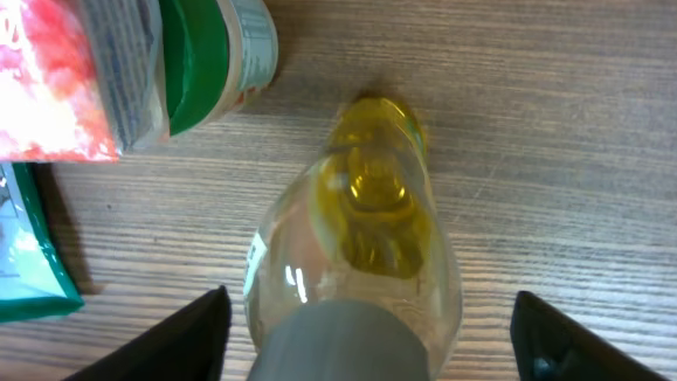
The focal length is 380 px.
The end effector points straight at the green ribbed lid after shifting 5.0 centimeters left and 6.1 centimeters up.
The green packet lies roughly 25.4 centimeters from the fingertips.
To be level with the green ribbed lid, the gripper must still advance 4.2 centimeters.
